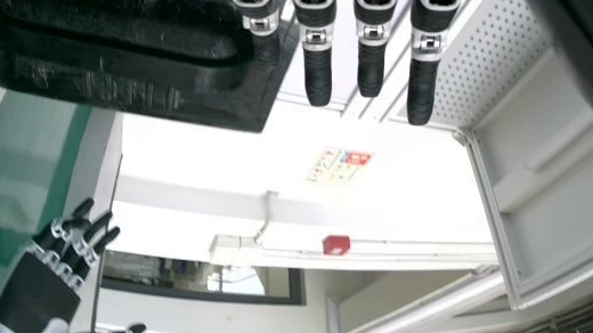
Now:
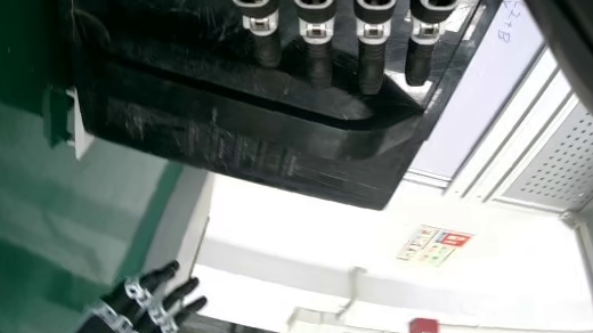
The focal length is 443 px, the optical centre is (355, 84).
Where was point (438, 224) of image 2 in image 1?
[340, 145]
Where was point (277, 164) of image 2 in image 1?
[164, 99]
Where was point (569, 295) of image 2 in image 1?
[472, 208]
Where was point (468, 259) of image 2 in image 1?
[371, 177]
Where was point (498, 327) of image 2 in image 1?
[408, 241]
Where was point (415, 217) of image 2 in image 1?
[317, 139]
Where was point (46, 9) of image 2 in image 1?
out of view
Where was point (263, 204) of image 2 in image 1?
[173, 137]
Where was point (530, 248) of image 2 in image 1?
[430, 164]
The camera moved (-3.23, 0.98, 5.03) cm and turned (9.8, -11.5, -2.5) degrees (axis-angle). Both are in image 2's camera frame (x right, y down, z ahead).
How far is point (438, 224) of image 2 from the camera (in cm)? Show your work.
In image 1: (340, 145)
Lens distortion: too large to triangulate
Depth ≈ 111.8 cm
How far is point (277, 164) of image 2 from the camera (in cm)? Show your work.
In image 1: (164, 99)
Lens distortion: too large to triangulate
Depth ≈ 31.7 cm
